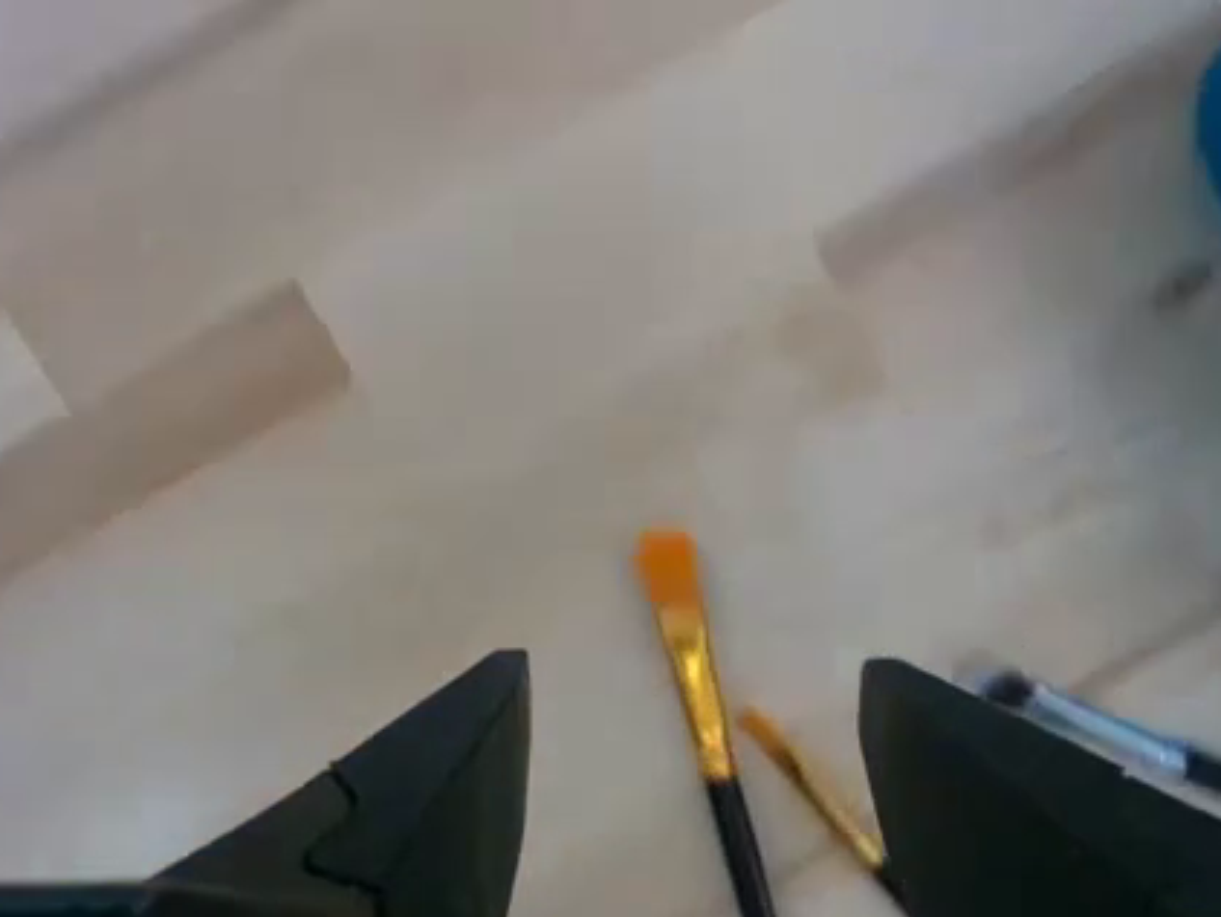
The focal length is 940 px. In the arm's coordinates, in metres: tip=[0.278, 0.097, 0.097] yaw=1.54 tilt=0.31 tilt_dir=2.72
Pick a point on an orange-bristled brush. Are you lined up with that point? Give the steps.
Orange-bristled brush: at (666, 548)
Spot straight below the gripper: (610, 590)
Error right in the image ≈ 0.012 m
Error up in the image ≈ 0.009 m
Image right, in the arm's axes = (cos(yaw), sin(yaw)) = (cos(1.54), sin(1.54)) = (0.031, 1.000)
Image up, in the arm's axes = (-sin(yaw), cos(yaw)) = (-1.000, 0.031)
Move = error right × image right + error up × image up = 0.012 × (0.031, 1.000) + 0.009 × (-1.000, 0.031) = (-0.009, 0.012) m
New position = tip + move = (0.278, 0.097) + (-0.009, 0.012) = (0.269, 0.109) m
Length of the move = √((-0.009)² + 0.012²) = 0.015 m
Lined up (within 0.02 m)? 0.015 < 0.02, so yes
